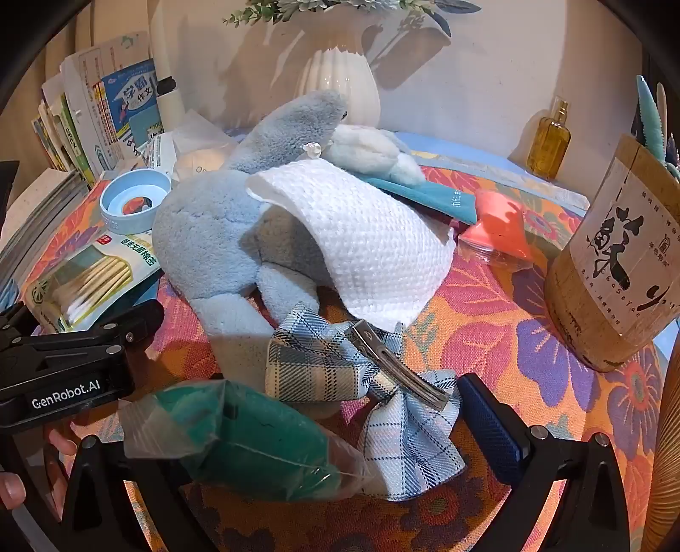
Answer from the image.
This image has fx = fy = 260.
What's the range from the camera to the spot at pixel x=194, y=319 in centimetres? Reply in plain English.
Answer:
It's 12.8 centimetres away.
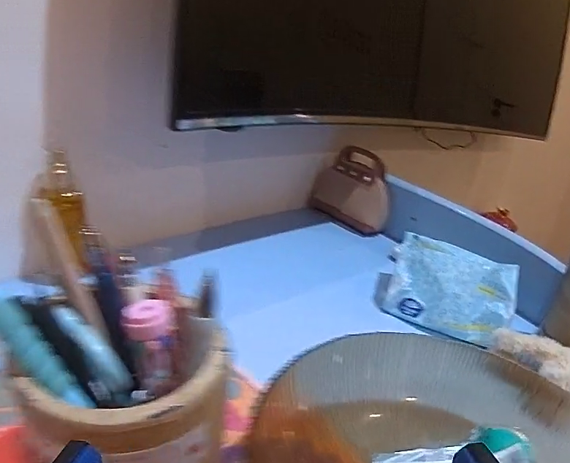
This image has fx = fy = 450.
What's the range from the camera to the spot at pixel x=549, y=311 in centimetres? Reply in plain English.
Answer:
It's 40.3 centimetres away.
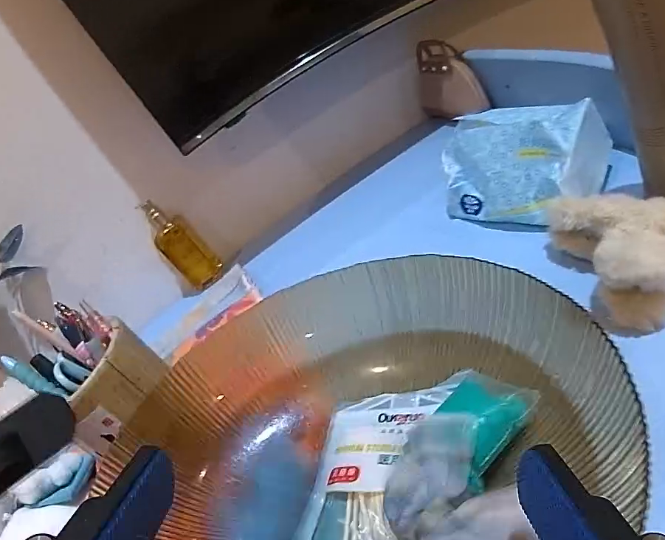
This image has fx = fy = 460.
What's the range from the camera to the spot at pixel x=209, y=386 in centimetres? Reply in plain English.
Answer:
It's 29.2 centimetres away.
